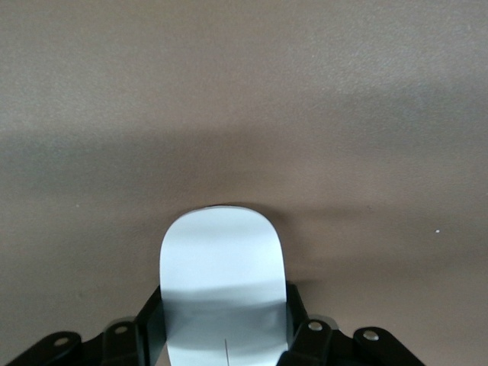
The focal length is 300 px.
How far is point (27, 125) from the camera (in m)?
0.132
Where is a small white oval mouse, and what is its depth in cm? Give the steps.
Position in the image: (223, 268)
Edges: (161, 288), (284, 284)
Size in pixels = sqrt((284 - 161)^2 + (288 - 284)^2) = 123 px
Actual size ≈ 5.7 cm
Depth = focal length * actual size / size in pixels = 300 * 5.7 / 123 = 13.9 cm
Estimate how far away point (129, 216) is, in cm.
14.3
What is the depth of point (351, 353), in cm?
10.3
